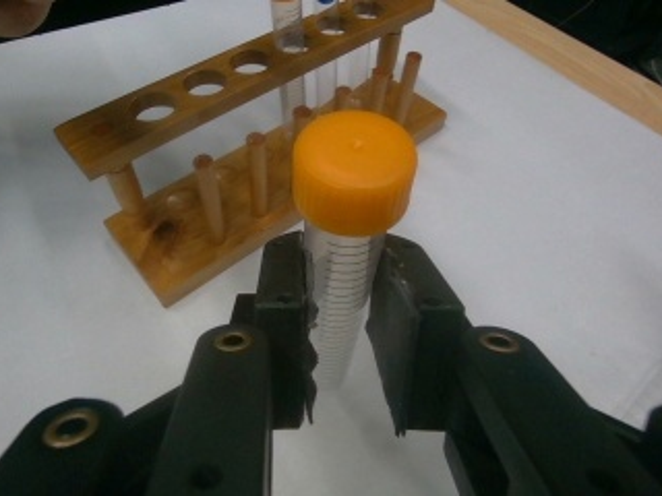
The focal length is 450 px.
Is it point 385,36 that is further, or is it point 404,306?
point 385,36

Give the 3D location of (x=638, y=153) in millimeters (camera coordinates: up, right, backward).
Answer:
(68, 221, -341)

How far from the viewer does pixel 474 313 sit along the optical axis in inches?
9.96

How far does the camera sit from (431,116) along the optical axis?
33.0 cm

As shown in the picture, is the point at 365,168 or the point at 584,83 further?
the point at 584,83

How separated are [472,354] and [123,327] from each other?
21.1 cm

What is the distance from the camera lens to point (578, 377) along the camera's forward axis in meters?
0.23

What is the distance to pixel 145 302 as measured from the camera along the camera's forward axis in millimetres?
241

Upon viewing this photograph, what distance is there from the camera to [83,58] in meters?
0.38

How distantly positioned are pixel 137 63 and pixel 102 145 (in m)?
0.23

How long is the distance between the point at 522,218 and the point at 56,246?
0.954ft

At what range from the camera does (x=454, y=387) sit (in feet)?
0.25

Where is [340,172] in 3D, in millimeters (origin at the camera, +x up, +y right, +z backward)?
(11, 1, -65)

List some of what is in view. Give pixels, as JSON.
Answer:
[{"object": "orange-capped tube", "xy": [350, 257]}, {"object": "wooden rack", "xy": [251, 125]}]

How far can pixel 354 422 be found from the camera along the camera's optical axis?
0.697ft

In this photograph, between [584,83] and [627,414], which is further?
[584,83]

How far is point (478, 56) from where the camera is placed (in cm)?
41.0

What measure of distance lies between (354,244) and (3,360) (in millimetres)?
227
